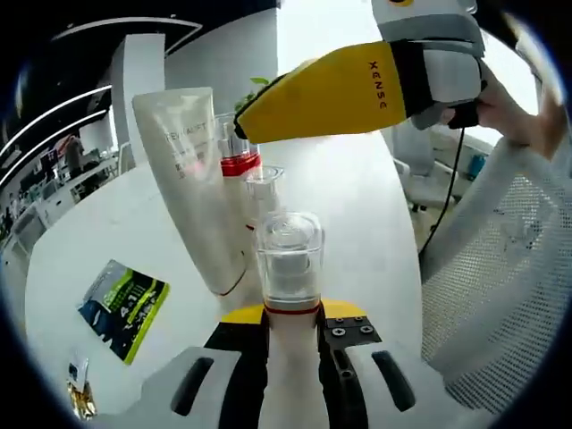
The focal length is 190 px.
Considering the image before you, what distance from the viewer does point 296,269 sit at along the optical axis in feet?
0.265

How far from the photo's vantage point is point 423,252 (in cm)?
21.5

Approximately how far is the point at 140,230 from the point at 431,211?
1920 mm

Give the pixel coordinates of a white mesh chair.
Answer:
[500, 295]

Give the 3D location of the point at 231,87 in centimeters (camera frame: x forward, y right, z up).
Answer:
(222.8, -86.3, 187.4)

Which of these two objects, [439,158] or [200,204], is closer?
[200,204]

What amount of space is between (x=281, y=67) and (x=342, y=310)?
2.690 metres

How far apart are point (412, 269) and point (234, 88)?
2.944 m

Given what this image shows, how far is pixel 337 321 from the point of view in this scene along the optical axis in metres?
0.081

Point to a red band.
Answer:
[238,167]

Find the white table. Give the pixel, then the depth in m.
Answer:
(357, 206), 0.326 m

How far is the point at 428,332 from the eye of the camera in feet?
0.397

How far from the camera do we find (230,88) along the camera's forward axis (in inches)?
88.15

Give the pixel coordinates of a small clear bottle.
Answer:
[264, 186]

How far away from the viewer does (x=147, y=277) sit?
18.8 centimetres

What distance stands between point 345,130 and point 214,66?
128.48 inches

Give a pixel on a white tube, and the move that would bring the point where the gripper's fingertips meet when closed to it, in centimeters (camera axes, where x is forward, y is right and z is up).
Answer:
(192, 179), offset (-2.6, -5.4, 7.1)

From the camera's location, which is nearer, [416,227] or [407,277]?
[407,277]

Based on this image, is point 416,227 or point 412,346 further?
point 416,227

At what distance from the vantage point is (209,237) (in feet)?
0.387

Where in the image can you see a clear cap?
(289, 259)

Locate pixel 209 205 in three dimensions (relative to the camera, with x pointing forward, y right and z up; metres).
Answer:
(0.113, -0.051, 0.006)

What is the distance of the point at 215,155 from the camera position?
0.116 meters
